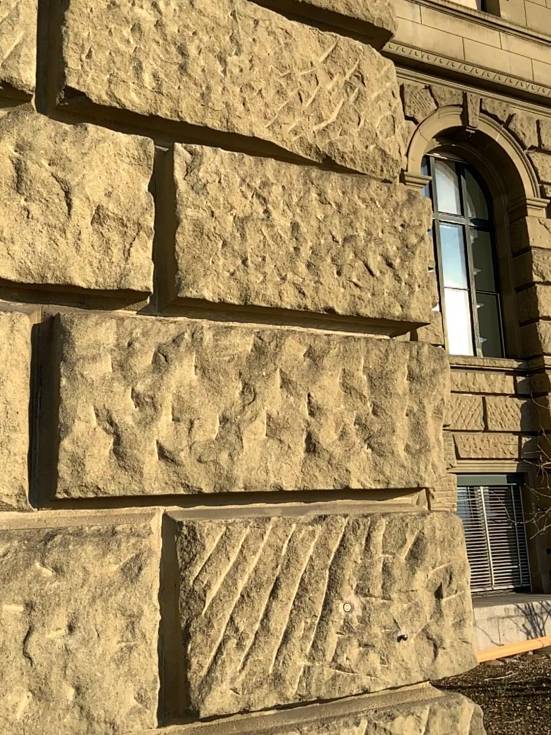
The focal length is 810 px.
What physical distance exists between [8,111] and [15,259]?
1.24 ft

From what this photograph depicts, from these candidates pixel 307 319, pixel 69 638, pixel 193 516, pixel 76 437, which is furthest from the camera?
pixel 307 319

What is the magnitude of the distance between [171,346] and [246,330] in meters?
0.22

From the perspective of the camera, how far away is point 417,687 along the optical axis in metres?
2.19

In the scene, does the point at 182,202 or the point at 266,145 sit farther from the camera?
the point at 266,145

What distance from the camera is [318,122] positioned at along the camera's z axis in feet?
8.11

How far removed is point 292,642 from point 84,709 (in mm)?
523

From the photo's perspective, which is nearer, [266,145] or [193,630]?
[193,630]

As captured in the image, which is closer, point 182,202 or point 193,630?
point 193,630

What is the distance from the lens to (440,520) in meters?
2.28

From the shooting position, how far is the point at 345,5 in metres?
2.60

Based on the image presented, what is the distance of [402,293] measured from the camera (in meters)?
2.41

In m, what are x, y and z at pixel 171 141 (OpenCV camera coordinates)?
(-0.29, -0.62, 2.20)

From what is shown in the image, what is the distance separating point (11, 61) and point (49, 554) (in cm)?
121

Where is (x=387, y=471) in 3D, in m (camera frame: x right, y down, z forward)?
(0.31, 0.29, 2.25)

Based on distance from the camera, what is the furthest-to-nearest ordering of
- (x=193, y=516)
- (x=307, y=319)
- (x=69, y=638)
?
(x=307, y=319) > (x=193, y=516) > (x=69, y=638)

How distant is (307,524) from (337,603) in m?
0.21

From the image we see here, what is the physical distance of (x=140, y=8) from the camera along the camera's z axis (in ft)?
7.24

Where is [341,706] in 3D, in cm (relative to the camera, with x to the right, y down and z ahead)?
(17, 86, 208)

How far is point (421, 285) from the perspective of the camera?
2.45 metres

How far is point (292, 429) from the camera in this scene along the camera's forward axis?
2146 mm

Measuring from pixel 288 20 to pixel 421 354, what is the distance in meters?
1.13

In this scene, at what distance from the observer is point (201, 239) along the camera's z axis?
7.09 feet
